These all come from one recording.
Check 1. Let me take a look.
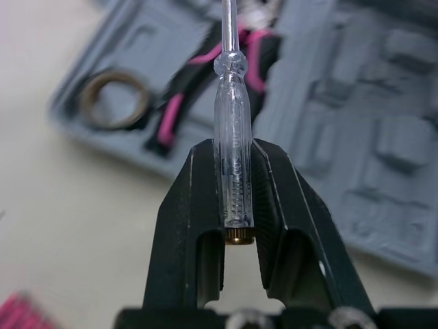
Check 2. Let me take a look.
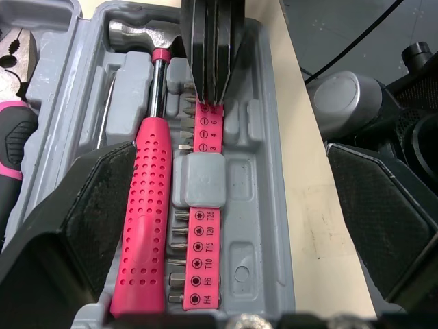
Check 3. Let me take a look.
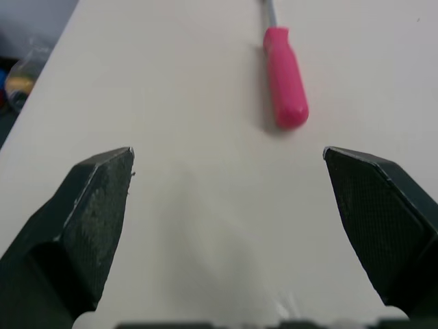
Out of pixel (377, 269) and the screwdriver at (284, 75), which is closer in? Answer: Pixel (377, 269)
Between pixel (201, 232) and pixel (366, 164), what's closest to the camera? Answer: Pixel (366, 164)
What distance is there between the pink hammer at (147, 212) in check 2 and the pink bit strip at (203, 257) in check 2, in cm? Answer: 3.4 centimeters
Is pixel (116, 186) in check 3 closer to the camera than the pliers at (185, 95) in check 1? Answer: Yes
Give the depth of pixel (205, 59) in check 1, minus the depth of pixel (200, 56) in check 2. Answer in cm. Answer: 5.3 centimeters
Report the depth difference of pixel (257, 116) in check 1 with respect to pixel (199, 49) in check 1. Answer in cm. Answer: -2.9 centimeters
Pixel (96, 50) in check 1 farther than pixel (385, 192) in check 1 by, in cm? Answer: 3.2 centimeters
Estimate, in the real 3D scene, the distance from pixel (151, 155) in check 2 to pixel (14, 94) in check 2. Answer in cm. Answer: 8.1 centimeters
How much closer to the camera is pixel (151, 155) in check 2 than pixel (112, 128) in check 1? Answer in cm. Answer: 2.4 centimeters
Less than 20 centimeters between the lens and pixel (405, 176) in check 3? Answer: Yes
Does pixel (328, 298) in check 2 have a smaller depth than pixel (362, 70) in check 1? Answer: Yes
